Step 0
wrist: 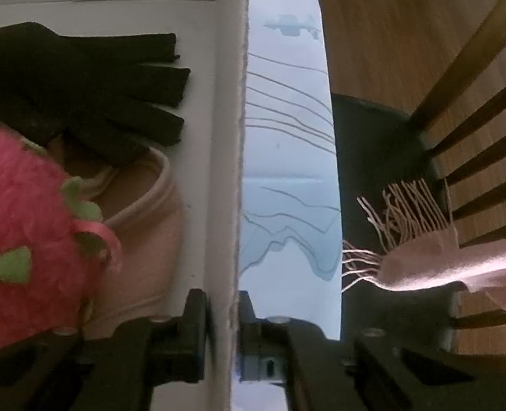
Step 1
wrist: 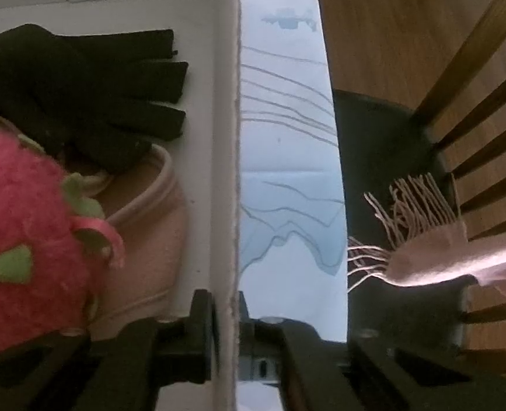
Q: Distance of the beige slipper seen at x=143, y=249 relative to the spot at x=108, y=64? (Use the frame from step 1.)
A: 10.9 cm
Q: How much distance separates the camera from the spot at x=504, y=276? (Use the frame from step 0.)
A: 42.3 cm
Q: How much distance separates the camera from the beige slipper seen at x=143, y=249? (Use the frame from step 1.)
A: 18.8 cm
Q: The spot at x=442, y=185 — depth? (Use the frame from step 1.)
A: 58.5 cm
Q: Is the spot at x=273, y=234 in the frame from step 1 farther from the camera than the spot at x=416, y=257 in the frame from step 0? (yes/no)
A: No
